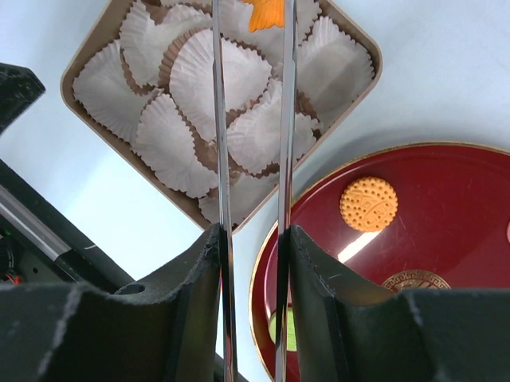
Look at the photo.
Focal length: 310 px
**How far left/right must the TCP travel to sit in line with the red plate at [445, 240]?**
16.4 cm to the right.

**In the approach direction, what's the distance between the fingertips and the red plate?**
5.7 cm.

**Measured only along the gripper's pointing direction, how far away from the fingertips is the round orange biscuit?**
7.8 cm.

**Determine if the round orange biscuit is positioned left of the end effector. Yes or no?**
No.

